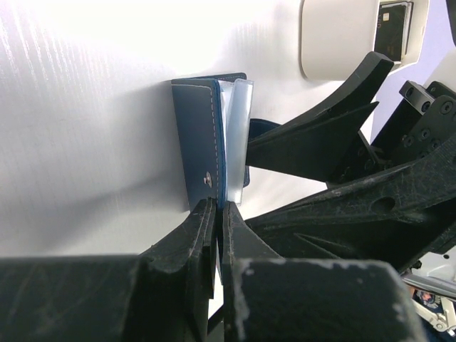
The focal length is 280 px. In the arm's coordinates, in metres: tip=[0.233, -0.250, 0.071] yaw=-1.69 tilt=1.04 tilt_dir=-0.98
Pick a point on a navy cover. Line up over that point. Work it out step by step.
Navy cover: at (198, 135)
Spot straight below the gripper: (146, 178)
Offset right in the image ≈ 0.018 m
Offset up in the image ≈ 0.029 m
Image right, in the arm's axes = (cos(yaw), sin(yaw)) = (cos(-1.69), sin(-1.69)) = (-0.119, -0.993)
Image up, in the arm's axes = (-sin(yaw), cos(yaw)) = (0.993, -0.119)
Move = offset right * image right + offset up * image up = 0.018 * (-0.119, -0.993) + 0.029 * (0.993, -0.119) = (0.027, -0.021) m
New position = tip + move = (0.233, -0.250) + (0.027, -0.021) = (0.260, -0.271) m
Length of the move = sqrt(0.027^2 + (-0.021)^2) = 0.034 m
Lined up before moving (within 0.02 m)? 0.034 >= 0.02, so no
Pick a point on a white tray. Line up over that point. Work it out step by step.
White tray: at (334, 50)
Spot straight below the gripper: (146, 178)
Offset right in the image ≈ 0.207 m
Offset up in the image ≈ 0.096 m
Image right, in the arm's axes = (cos(yaw), sin(yaw)) = (cos(-1.69), sin(-1.69)) = (-0.119, -0.993)
Image up, in the arm's axes = (-sin(yaw), cos(yaw)) = (0.993, -0.119)
Move = offset right * image right + offset up * image up = 0.207 * (-0.119, -0.993) + 0.096 * (0.993, -0.119) = (0.071, -0.217) m
New position = tip + move = (0.233, -0.250) + (0.071, -0.217) = (0.304, -0.467) m
Length of the move = sqrt(0.071^2 + (-0.217)^2) = 0.228 m
Lined up before moving (within 0.02 m)? 0.228 >= 0.02, so no
